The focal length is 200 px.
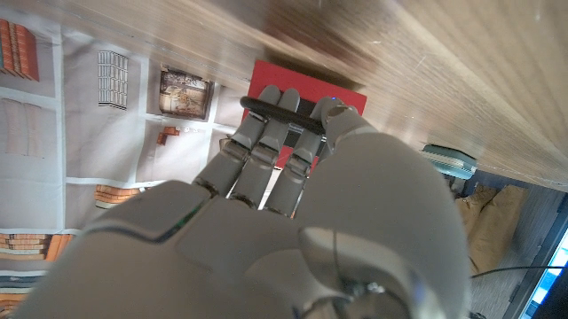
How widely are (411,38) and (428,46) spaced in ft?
0.035

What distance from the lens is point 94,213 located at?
0.615 metres

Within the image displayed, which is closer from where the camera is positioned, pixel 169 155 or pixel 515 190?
pixel 169 155

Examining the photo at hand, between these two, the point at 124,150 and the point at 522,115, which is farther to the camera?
the point at 124,150

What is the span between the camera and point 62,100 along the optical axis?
519 millimetres

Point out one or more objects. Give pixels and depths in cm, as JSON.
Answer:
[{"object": "black handle", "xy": [285, 113], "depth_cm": 13.9}]

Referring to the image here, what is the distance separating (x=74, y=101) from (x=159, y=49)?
0.382 m

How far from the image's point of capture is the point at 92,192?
59.8 cm

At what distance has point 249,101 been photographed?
5.46 inches

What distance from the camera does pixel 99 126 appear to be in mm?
561

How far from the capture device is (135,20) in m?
0.229

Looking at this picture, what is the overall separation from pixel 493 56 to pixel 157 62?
2.293ft

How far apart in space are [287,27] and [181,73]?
582mm

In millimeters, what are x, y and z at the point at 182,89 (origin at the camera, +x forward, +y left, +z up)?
(601, 320, 218)

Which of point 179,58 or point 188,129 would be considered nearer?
point 179,58

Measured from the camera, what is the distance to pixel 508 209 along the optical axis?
1317 mm

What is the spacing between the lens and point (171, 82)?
58.8 centimetres

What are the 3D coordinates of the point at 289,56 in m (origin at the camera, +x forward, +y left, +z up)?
(0.182, -0.002, 0.094)
